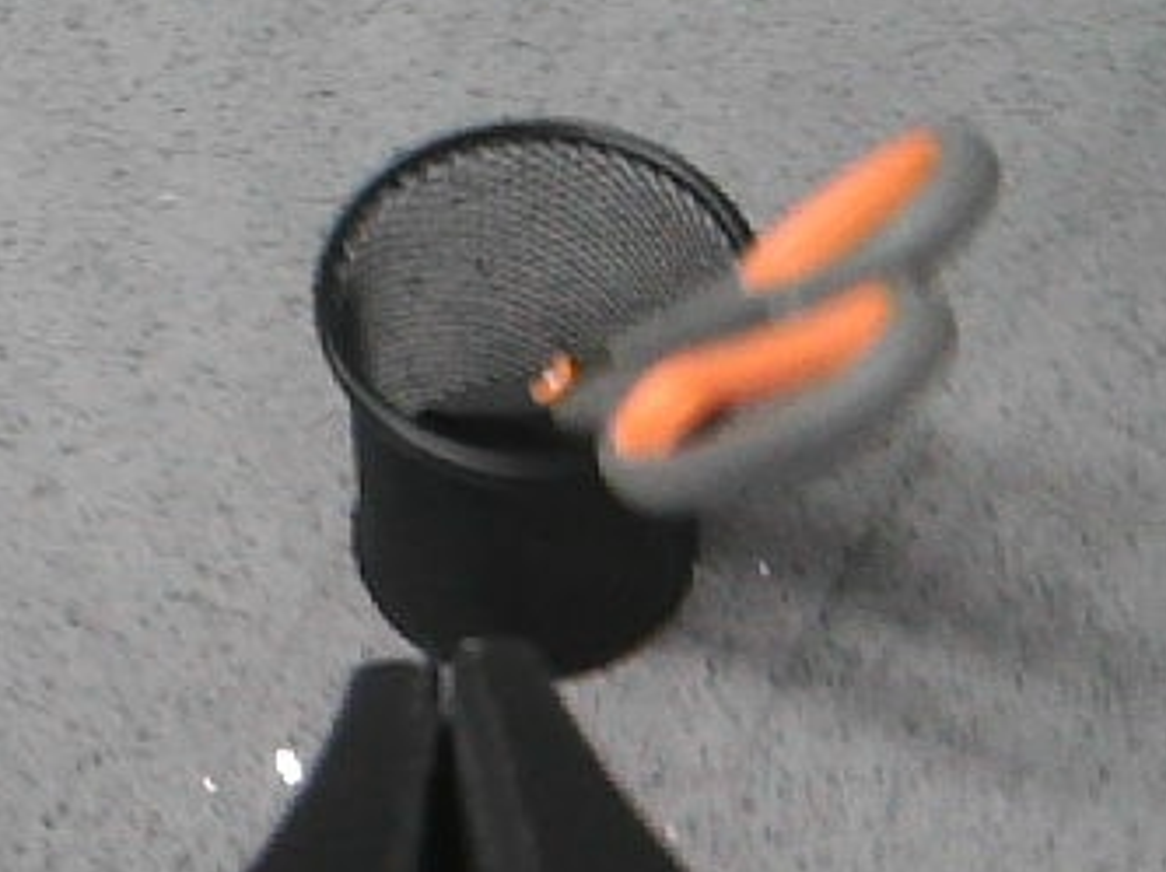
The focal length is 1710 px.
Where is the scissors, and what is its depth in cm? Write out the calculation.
Position in the image: (775, 365)
Edges: (603, 469), (976, 227)
Size in pixels = sqrt((976 - 603)**2 + (469 - 227)**2) = 445 px
Real size ~ 7.2 cm
Depth = focal length * real size / size in pixels = 1710 * 7.2 / 445 = 27.7 cm
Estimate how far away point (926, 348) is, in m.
0.25
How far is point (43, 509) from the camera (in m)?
0.41
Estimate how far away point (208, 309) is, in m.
0.45
